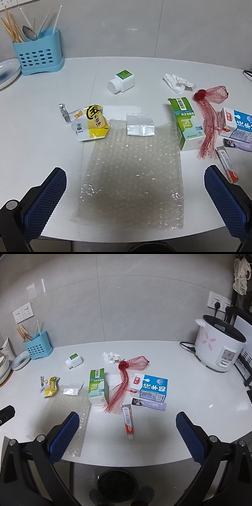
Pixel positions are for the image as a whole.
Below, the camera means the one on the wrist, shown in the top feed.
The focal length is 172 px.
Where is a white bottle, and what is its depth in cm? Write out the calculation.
Pixel: (122, 81)
Edge pixels: (108, 89), (134, 75)
Size in pixels = sqrt((134 - 108)^2 + (89 - 75)^2) = 30 px
Physical size ≈ 7.8 cm
Distance = focal length * physical size / size in pixels = 172 * 7.8 / 30 = 44.7 cm
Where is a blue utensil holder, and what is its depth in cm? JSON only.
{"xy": [38, 55], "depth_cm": 44.9}
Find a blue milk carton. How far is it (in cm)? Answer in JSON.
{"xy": [241, 126], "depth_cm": 36.5}
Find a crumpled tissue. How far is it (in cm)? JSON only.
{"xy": [177, 81], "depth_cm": 48.7}
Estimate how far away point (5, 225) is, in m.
0.048
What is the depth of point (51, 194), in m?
0.085
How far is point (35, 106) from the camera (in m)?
0.411
